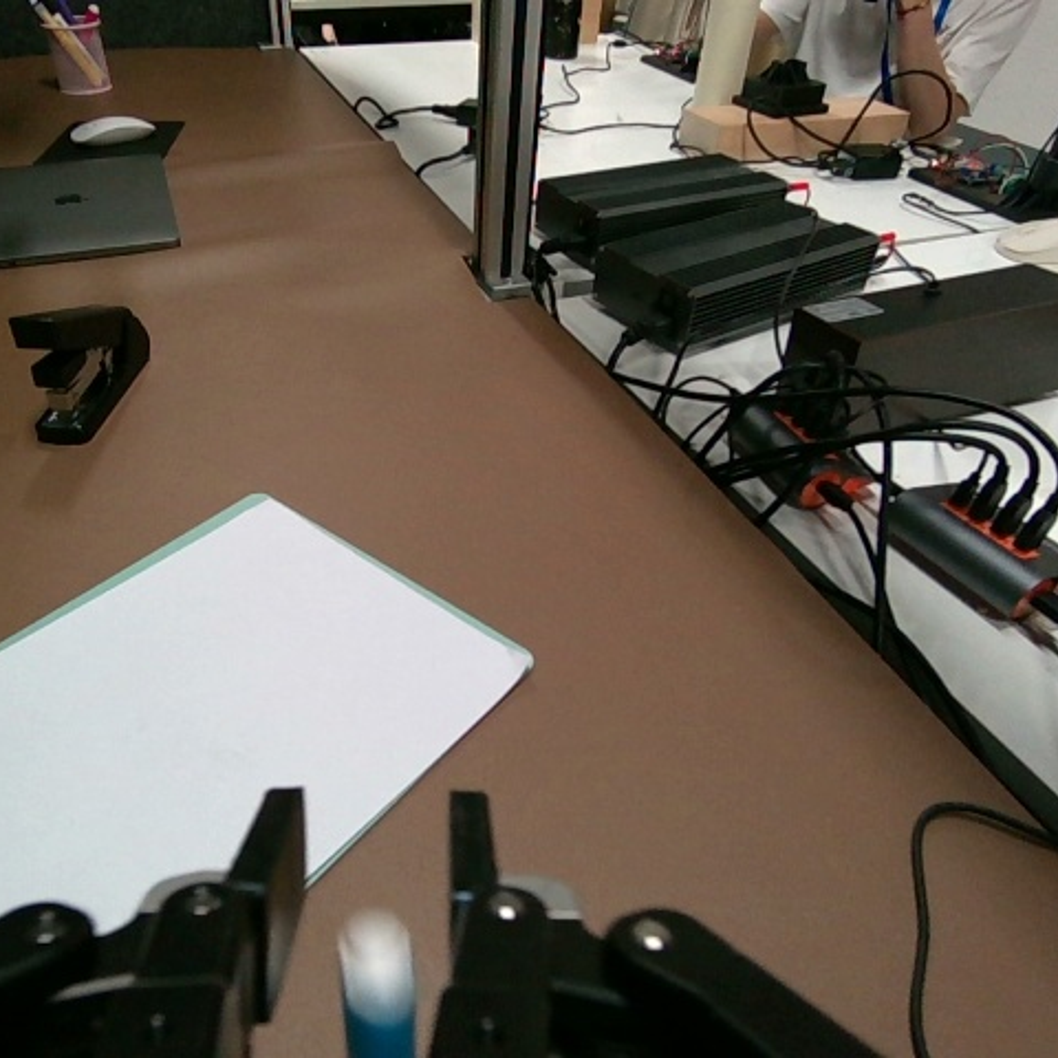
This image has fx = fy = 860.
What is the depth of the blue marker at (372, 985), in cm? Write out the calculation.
Physical span ≈ 1.1 cm
Opposite edges: (344, 988), (412, 982)
Span in the image = √((412 − 344)² + (988 − 982)²) = 68 px
Depth = focal length × physical span ÷ span in the image = 860 × 1.1 ÷ 68 = 13.9 cm
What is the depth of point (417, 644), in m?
0.449
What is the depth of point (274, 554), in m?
0.504
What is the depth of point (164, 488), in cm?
55.6
